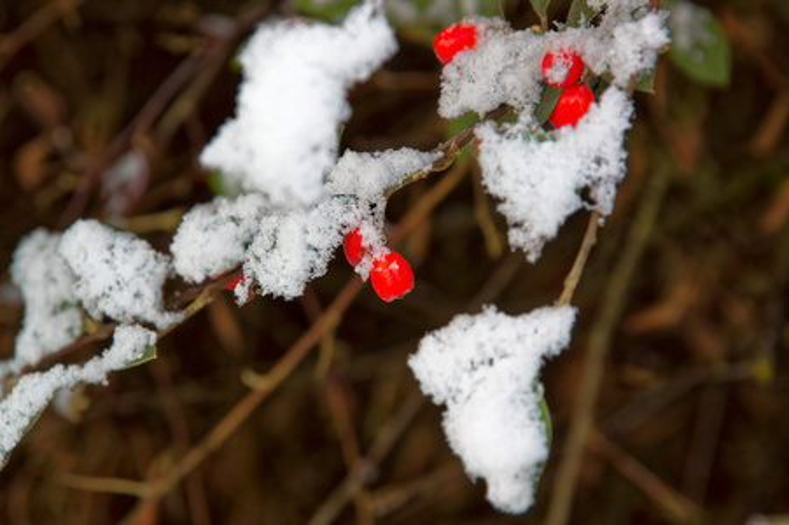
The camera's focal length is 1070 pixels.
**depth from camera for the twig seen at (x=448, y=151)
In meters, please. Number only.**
0.179

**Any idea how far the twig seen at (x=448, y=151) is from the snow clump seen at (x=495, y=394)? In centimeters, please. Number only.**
4.8

